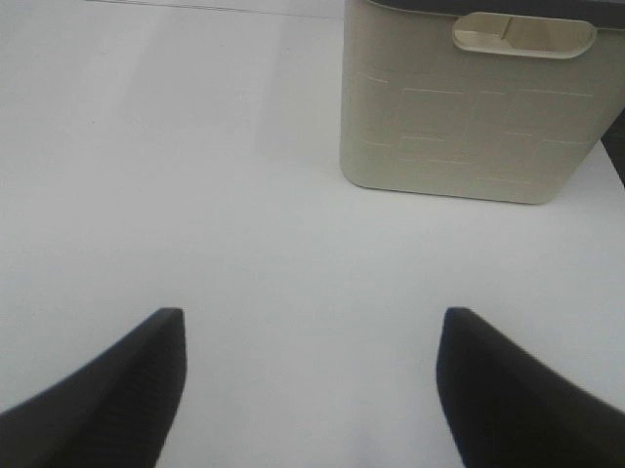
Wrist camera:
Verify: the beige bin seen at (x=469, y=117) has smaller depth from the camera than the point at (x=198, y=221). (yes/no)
yes
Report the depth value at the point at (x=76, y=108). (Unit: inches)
20.9 inches.
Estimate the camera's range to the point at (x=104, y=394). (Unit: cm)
About 7.8 centimeters.
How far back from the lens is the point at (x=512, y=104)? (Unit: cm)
The point at (x=512, y=104) sits about 36.7 centimeters away.
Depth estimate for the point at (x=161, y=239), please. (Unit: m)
I'd say 0.430 meters.
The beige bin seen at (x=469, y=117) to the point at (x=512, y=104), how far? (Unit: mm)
Close to 31 millimeters.
